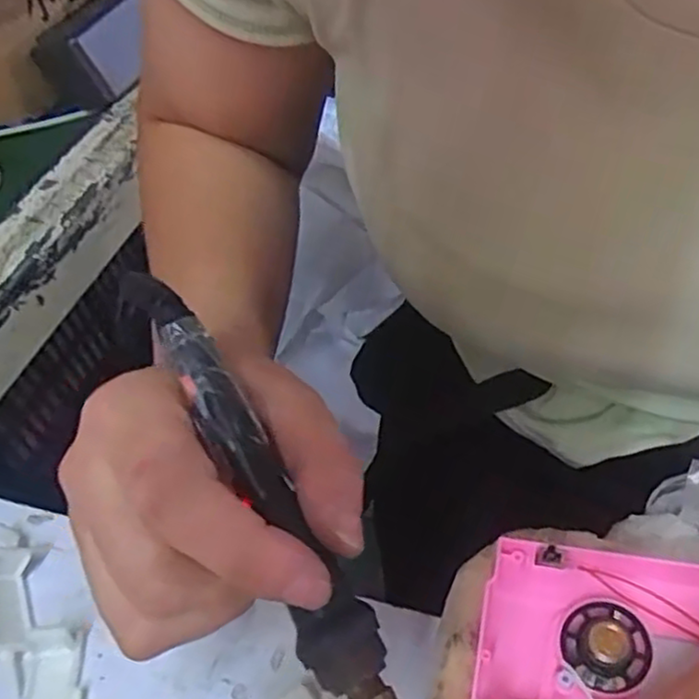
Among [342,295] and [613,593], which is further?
[342,295]

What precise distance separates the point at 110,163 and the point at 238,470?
0.36 m

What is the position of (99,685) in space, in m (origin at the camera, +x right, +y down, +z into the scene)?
(-0.095, 0.130, 0.271)

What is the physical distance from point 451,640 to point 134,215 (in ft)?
1.30

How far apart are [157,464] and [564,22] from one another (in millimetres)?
170

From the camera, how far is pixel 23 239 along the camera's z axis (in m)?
0.45

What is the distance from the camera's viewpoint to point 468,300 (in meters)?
0.27

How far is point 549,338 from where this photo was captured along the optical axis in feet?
0.86

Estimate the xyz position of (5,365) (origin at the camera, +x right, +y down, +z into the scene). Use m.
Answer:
(-0.195, 0.011, 0.423)

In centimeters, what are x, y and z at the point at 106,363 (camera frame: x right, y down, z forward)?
(-33.8, 2.4, 102.6)

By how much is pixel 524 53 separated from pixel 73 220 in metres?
0.33

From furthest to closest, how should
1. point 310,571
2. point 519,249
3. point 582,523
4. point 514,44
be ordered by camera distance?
1. point 582,523
2. point 519,249
3. point 514,44
4. point 310,571

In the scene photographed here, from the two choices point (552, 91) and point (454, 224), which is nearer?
point (552, 91)

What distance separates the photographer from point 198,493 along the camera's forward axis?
177 millimetres

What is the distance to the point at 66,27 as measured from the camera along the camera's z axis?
0.58 meters

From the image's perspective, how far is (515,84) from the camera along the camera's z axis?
0.732ft

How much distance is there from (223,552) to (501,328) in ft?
0.47

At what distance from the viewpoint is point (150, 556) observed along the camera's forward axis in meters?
0.18

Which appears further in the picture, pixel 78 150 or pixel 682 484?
pixel 78 150

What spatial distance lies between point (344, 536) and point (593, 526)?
212mm

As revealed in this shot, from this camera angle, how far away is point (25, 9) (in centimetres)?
54.0

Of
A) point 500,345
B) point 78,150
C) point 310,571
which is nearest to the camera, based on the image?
point 310,571

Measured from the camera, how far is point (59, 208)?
46.5 cm
